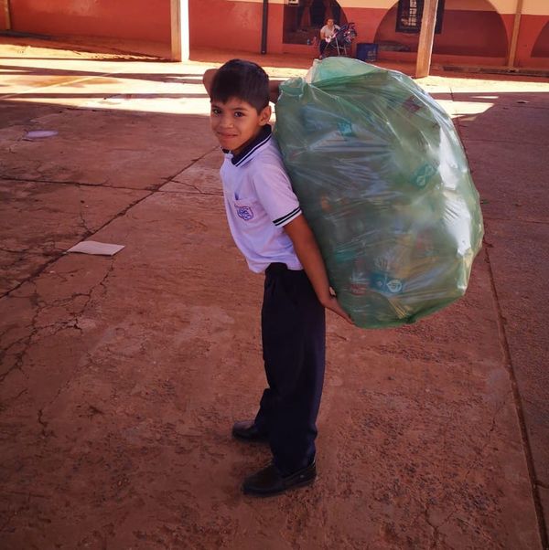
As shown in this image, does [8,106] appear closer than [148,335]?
No

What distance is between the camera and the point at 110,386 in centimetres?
243

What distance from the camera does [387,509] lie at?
6.20 feet

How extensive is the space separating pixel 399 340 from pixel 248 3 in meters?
17.4

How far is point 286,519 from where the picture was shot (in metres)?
1.84

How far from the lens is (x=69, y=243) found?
3.78 meters

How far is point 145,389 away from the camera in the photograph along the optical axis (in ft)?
7.95

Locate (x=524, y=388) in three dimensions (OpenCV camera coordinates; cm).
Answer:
(104, 47, 251)

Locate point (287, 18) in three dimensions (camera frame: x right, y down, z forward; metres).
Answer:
(0.41, -7.88, 18.55)

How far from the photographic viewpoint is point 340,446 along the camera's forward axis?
216cm

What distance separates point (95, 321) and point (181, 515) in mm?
1325

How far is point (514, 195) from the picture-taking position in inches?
207

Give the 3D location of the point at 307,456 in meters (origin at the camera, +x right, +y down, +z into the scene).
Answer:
(0.11, 0.58, 1.94)

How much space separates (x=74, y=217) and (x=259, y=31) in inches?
620

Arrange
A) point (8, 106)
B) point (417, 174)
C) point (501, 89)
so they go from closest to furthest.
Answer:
point (417, 174), point (8, 106), point (501, 89)

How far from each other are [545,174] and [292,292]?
5140 millimetres

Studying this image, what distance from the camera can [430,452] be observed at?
84.0 inches

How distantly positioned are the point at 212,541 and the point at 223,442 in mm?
447

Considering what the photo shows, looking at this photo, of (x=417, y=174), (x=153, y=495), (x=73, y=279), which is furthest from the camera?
(x=73, y=279)

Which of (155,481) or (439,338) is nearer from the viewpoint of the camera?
(155,481)

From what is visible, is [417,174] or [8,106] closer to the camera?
[417,174]

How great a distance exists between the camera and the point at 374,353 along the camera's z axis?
9.09 feet

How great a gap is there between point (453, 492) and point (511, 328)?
128 cm
